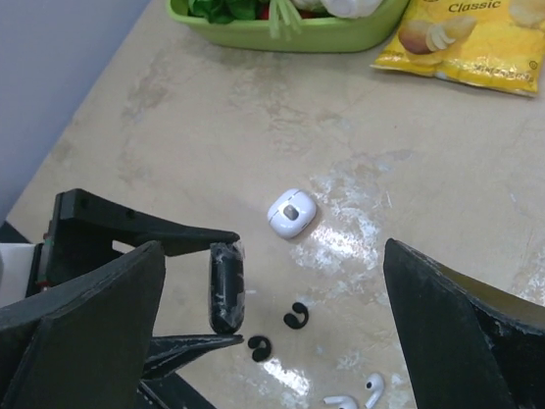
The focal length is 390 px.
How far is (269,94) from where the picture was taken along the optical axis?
0.523 meters

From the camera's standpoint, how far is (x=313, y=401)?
1.204 feet

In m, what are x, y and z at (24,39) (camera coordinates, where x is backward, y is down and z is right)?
(-0.617, -0.266, -0.401)

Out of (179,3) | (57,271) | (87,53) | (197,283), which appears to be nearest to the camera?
(57,271)

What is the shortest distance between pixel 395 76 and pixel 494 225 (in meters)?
0.207

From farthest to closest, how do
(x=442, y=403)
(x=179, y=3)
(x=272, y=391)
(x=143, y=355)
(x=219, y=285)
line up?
(x=179, y=3), (x=272, y=391), (x=219, y=285), (x=143, y=355), (x=442, y=403)

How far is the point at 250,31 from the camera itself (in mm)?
488

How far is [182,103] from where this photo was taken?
1.921 feet

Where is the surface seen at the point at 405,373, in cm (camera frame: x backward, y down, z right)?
(-34.4, 15.2, 11.9)

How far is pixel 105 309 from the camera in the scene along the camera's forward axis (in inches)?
3.83

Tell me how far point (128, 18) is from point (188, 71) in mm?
236

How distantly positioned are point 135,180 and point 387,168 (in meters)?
0.358

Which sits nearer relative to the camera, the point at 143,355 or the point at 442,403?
the point at 442,403

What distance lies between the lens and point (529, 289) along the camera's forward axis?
1.077 feet

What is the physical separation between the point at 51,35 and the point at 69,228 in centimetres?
55.7

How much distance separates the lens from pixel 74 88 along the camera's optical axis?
0.702 m

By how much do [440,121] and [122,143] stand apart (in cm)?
46.3

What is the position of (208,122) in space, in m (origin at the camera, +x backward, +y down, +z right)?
(-0.550, -0.117, -0.091)

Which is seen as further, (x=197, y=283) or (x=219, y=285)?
(x=197, y=283)

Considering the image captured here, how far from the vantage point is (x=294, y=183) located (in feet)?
1.504

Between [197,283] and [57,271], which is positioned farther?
[197,283]

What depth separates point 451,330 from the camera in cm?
9.1

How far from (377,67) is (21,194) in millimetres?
642
